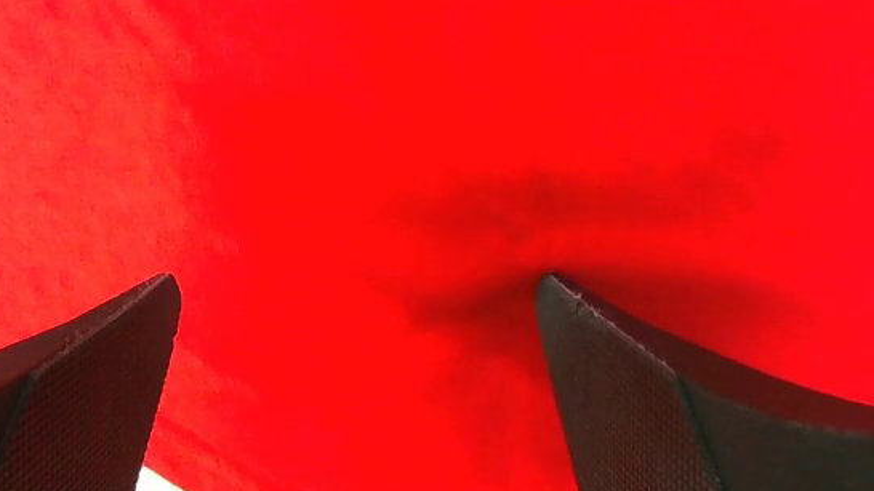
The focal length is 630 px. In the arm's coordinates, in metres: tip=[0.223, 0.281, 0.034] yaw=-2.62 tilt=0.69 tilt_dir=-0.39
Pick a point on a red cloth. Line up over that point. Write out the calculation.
Red cloth: pixel (356, 74)
Where the gripper would land: (394, 256)
Offset right in the picture ≈ -0.011 m
Offset up in the picture ≈ 0.048 m
Picture right, in the arm's axes = (cos(yaw), sin(yaw)) = (cos(-2.62), sin(-2.62)) = (-0.867, -0.498)
Picture up, in the arm's axes = (-sin(yaw), cos(yaw)) = (0.498, -0.867)
Move = offset right × picture right + offset up × picture up = -0.011 × (-0.867, -0.498) + 0.048 × (0.498, -0.867) = (0.033, -0.036) m
New position = tip + move = (0.223, 0.281) + (0.033, -0.036) = (0.256, 0.245) m
Distance to move = √(0.033² + (-0.036)²) = 0.049 m
Lined up before moving (within 0.02 m)? 0.049 ≥ 0.02, so no
